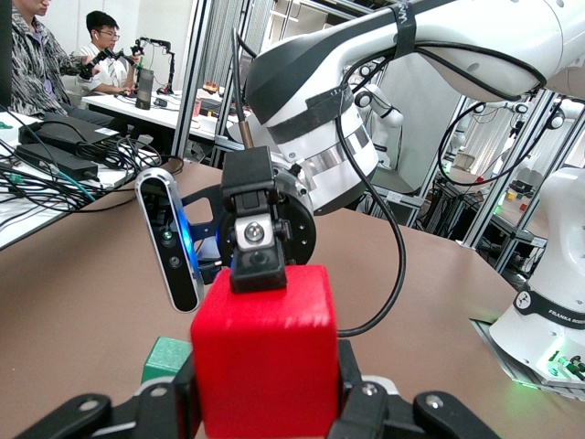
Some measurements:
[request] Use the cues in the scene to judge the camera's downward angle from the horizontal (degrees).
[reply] 20
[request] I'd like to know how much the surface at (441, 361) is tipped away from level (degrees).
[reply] 0
